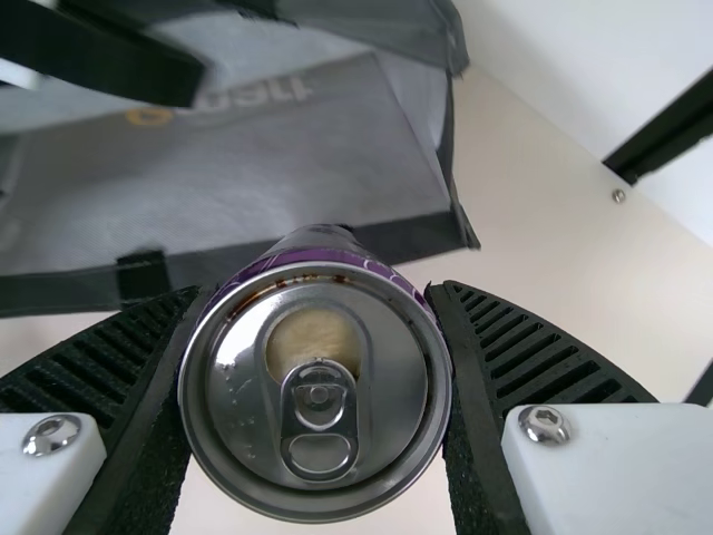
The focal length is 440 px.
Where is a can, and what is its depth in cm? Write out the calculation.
Position in the image: (315, 378)
Endpoints: (217, 485), (413, 288)
Size in the image = sqrt((413 - 217)^2 + (485 - 288)^2) = 278 px
True size: about 5.6 cm
Depth = focal length * true size / size in the image = 440 * 5.6 / 278 = 8.9 cm
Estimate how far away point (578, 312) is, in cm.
41.5
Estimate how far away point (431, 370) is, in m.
0.09
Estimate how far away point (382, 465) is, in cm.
9.2
